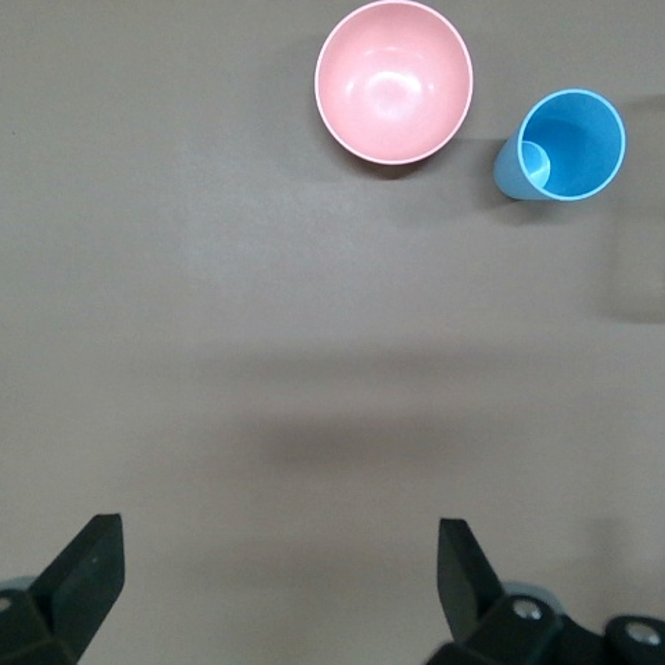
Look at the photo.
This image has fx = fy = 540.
- Relative to the hand, does the bowl seen at (392, 76) fall on the left or right?
= right
- how far forward along the gripper's pointing direction is the bowl seen at (392, 76) relative to the finger tips
Use cm. Leave out the unit.
= 35.6
